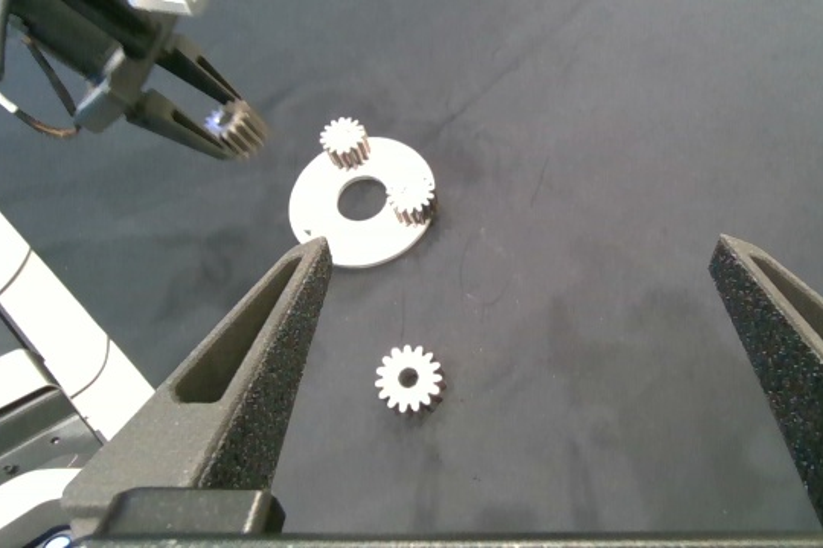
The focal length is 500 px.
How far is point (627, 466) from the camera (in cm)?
36.9
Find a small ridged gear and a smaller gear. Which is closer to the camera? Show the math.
Small ridged gear: pixel (345, 145), depth ≈ 44.8 cm
Smaller gear: pixel (410, 381), depth ≈ 40.1 cm
Compare the depths: 40.1 < 44.8
Answer: smaller gear
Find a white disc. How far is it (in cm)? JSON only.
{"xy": [369, 241], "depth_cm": 44.6}
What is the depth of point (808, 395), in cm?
8.7
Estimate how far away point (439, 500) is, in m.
0.368
